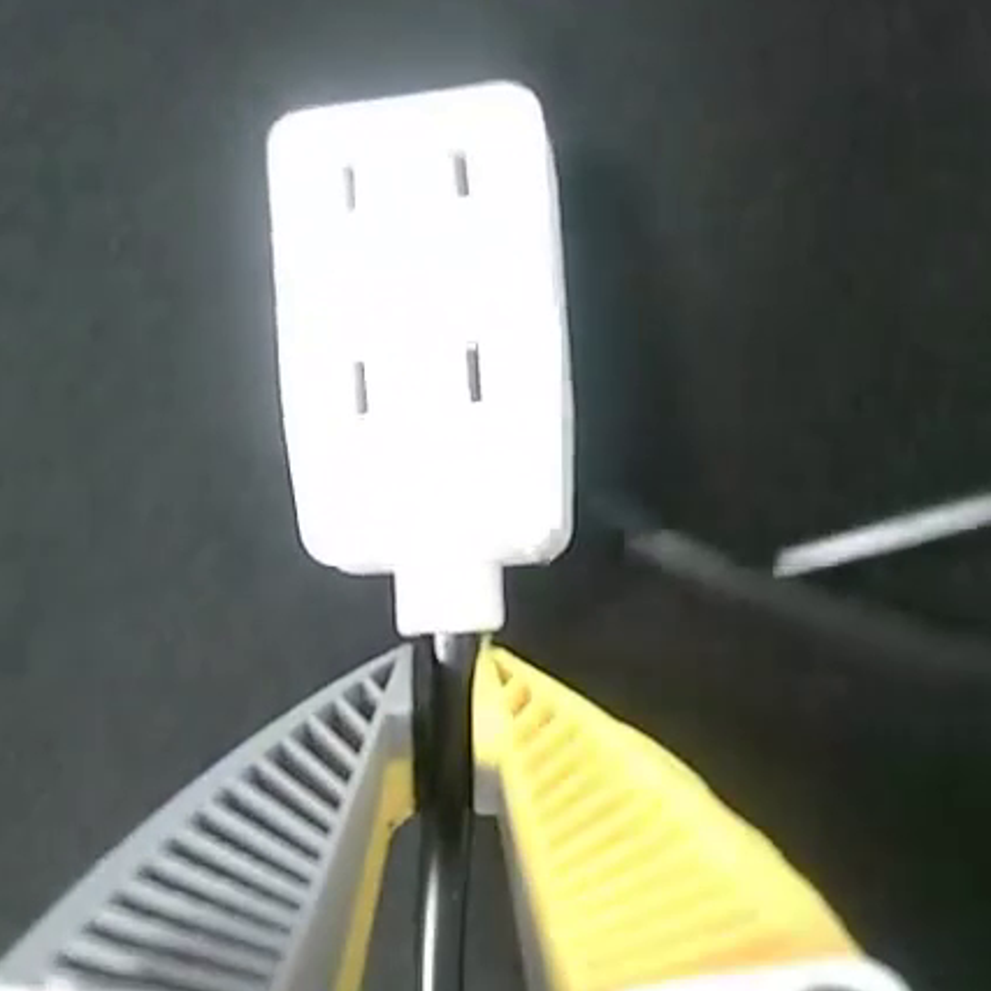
Roughly how long would you say the plug is in cm?
I'd guess 5.6 centimetres.
Could a parallel gripper set to 5 centimetres close around the plug?
Yes.
